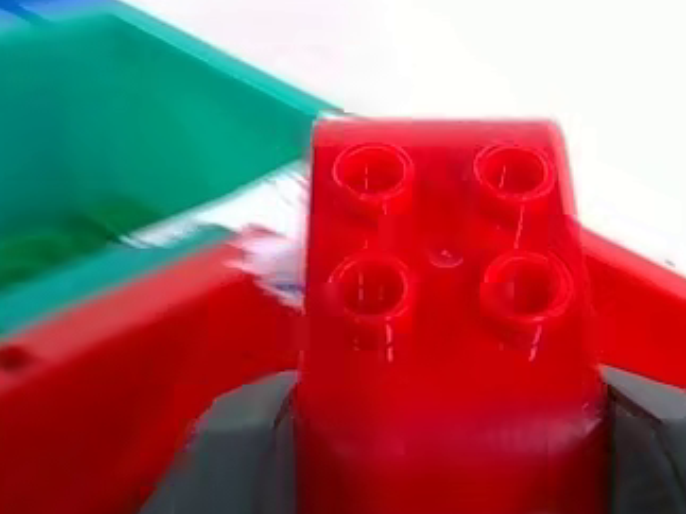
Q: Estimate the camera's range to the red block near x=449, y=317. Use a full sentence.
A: The red block near x=449, y=317 is at a depth of 0.090 meters.
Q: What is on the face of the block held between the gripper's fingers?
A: Four round, hollow studs
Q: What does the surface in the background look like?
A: A plain white surface
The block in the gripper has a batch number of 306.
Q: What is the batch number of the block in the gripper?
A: 306
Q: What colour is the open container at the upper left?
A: The container at the upper left is green.
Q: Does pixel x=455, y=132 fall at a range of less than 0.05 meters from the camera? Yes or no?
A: No
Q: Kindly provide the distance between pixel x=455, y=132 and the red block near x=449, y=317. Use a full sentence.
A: The segment joining pixel x=455, y=132 and the red block near x=449, y=317 has a length of 0.025 meters.
